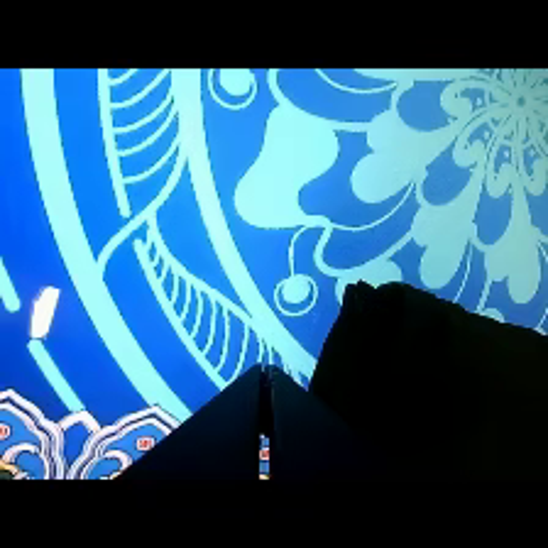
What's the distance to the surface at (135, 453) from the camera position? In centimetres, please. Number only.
45.8

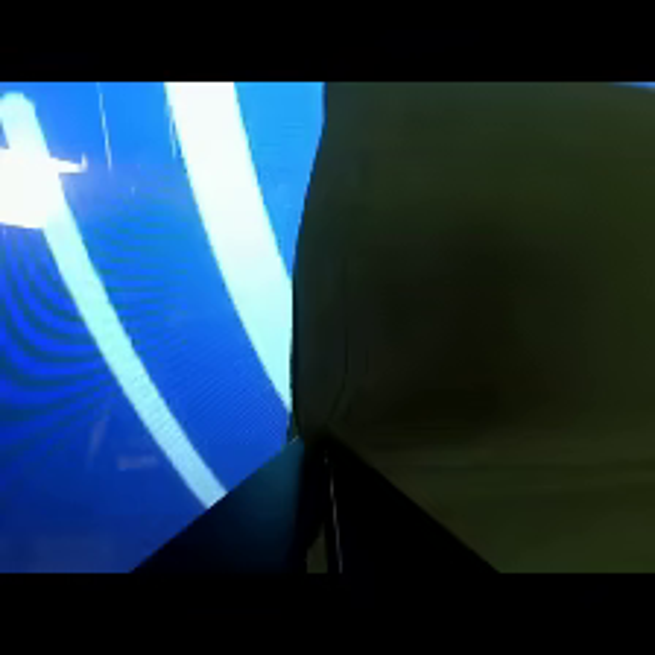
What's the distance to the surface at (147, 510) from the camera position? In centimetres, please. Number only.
26.5

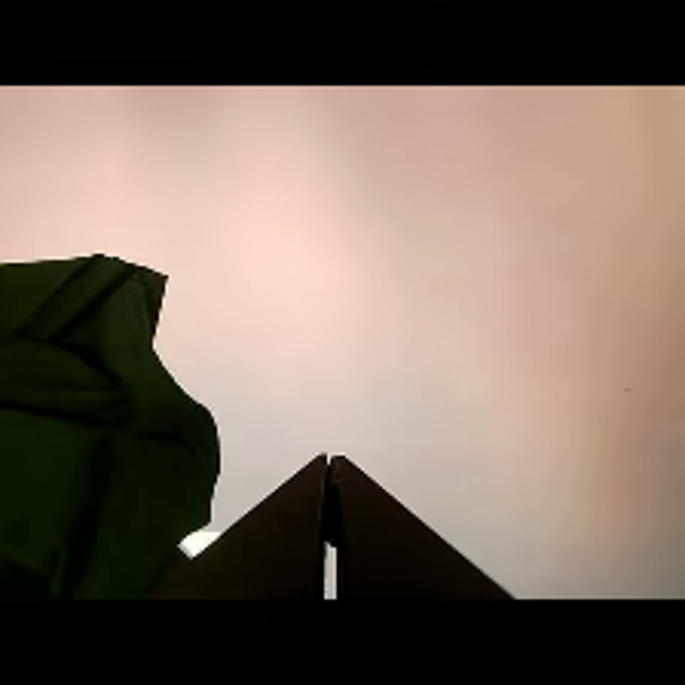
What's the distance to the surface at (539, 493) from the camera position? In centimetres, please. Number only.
45.0

